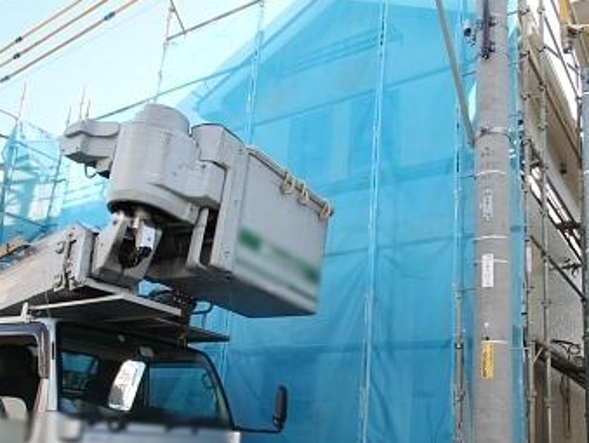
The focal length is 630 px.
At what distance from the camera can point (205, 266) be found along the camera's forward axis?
2730 millimetres

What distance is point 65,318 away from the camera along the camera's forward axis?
256 centimetres

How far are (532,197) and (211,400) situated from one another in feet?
15.3

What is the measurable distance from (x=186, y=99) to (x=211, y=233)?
602 cm

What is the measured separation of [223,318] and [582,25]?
15.8ft

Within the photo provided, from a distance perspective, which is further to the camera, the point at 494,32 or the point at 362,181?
the point at 362,181

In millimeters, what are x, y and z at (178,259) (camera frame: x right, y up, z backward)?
(-565, -196, -3155)

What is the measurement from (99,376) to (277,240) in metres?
1.05

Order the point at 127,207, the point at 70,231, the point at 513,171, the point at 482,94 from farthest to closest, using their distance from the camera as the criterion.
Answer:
the point at 513,171, the point at 482,94, the point at 70,231, the point at 127,207

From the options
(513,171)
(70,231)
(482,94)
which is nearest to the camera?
(70,231)

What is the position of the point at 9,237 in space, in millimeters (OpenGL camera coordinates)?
(-4325, -282, -10113)

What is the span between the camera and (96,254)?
3.23m

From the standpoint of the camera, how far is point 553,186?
7.59 meters

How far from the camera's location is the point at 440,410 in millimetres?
4988

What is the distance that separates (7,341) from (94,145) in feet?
3.78

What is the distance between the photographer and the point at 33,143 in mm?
10851

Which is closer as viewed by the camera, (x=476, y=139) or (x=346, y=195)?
(x=476, y=139)

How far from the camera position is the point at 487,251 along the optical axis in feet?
13.0

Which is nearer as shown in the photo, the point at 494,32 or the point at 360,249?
the point at 494,32

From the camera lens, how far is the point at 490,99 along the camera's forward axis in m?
4.23

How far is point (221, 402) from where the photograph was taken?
10.9 feet

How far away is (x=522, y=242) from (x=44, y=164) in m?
8.12

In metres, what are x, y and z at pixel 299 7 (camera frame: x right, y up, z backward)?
(0.09, 2.53, -7.93)
